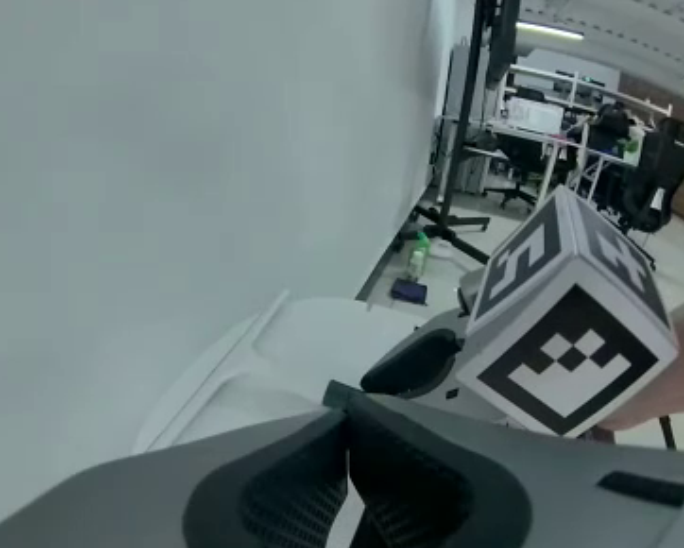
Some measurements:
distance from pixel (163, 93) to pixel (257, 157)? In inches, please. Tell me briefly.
6.1 inches or so.

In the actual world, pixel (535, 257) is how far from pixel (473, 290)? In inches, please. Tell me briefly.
They're about 2.3 inches apart.

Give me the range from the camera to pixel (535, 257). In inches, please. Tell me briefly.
4.0 inches or so.

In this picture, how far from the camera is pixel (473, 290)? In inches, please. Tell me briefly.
Pixel (473, 290) sits about 6.2 inches away.

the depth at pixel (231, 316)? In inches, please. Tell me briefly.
The camera is 15.1 inches from pixel (231, 316).

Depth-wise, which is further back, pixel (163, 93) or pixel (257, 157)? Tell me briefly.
Pixel (257, 157), by depth.

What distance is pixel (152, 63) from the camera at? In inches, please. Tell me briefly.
The camera is 7.1 inches from pixel (152, 63).

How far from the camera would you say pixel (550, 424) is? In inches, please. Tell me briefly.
I'd estimate 3.9 inches.

